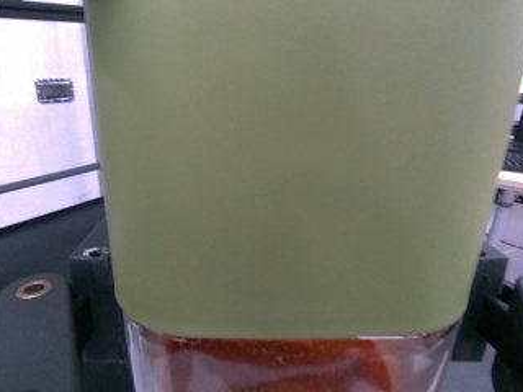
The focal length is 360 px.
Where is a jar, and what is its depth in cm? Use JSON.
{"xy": [298, 164], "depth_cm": 5.2}
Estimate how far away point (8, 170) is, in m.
1.525
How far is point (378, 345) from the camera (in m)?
0.061
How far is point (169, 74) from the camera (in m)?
0.048
